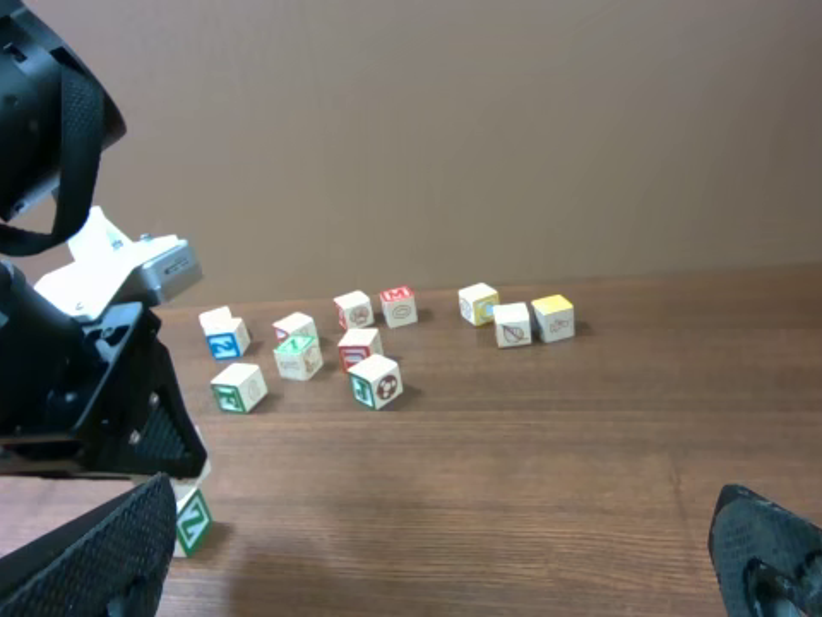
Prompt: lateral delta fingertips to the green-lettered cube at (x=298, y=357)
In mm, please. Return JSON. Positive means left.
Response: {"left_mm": 131}

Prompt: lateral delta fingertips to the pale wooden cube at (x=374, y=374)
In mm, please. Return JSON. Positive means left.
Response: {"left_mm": 57}

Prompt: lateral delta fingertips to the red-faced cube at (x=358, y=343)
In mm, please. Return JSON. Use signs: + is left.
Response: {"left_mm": 77}

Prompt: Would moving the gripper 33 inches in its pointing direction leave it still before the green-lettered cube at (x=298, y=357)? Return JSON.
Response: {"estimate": false}

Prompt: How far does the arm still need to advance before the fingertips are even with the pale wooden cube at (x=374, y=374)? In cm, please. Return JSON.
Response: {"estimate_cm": 30.8}

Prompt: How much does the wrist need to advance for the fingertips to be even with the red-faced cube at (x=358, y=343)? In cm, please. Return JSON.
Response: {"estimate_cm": 35.9}

